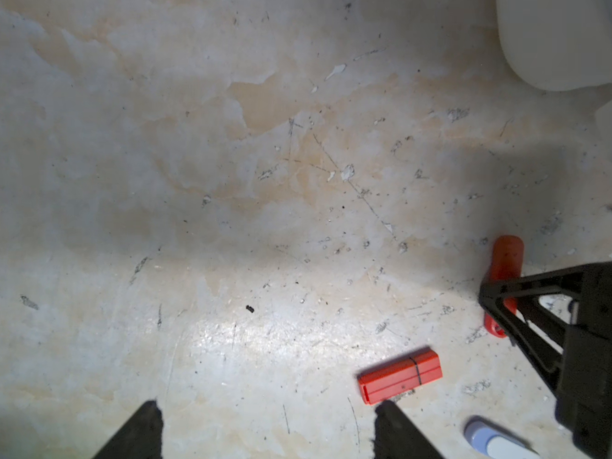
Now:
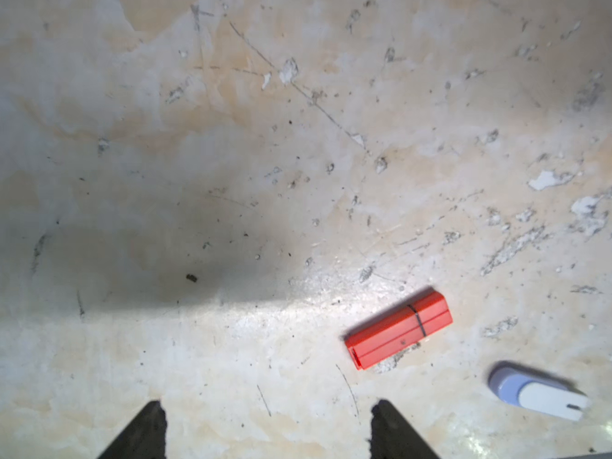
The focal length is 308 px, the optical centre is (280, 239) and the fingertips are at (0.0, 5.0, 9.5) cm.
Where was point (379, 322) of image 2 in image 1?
[386, 368]
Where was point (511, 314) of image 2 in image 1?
[486, 377]
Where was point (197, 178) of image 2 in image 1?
[269, 235]
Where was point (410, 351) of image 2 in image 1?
[406, 395]
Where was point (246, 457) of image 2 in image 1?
out of view
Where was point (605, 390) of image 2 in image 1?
[553, 453]
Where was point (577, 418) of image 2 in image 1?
out of view
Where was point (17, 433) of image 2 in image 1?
[80, 415]
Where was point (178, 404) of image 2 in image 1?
[217, 411]
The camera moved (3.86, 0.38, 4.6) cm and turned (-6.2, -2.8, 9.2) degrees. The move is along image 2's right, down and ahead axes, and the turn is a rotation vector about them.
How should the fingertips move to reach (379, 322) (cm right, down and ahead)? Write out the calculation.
In image 1: (386, 368)
Lens distortion: small
Corrected for the turn = (386, 368) rotated by (6.2, 2.8, -9.2) degrees = (415, 313)
Disparity in x = 415 - 379 = 36 px
Pixels from centre = 415 - 280 = 135 px
Depth = (focal length · move right - pixels from centre · move ahead) / disparity = (308 · 3.86 - 135 · 4.6) / 36 = (1188.88 - 621) / 36 = 567.88 / 36 = 15.8 cm
Right of the camera ≈ 5.1 cm
Down from the camera ≈ 4.0 cm
From the fingertips = (right, down, depth) - fingertips = (5.1, 4.0, 15.8) - (0.0, 5.0, 9.5) = (5.1, -1.0, 6.3) cm
If I closed now, would that point be between the fingertips? no
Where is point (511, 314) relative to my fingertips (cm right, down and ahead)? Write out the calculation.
In image 1: (486, 377)
Lens distortion: small
Corrected for the turn = (486, 377) rotated by (6.2, 2.8, -9.2) degrees = (518, 308)
Disparity in x = 518 - 511 = 7 px, too small to triangulate
Estimated depth ≈ 17.1 cm
Right of the camera ≈ 12.9 cm
Down from the camera ≈ 3.9 cm
From the fingertips = (right, down, depth) - fingertips = (12.9, 3.9, 17.1) - (0.0, 5.0, 9.5) = (12.9, -1.1, 7.6) cm
If I closed now, would that point be between the fingertips? no
